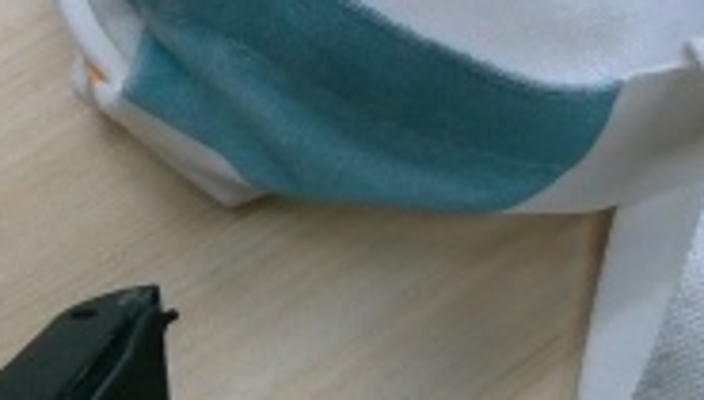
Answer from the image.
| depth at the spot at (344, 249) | 18.7 centimeters |
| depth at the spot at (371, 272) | 18.4 centimeters |
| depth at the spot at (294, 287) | 18.3 centimeters |
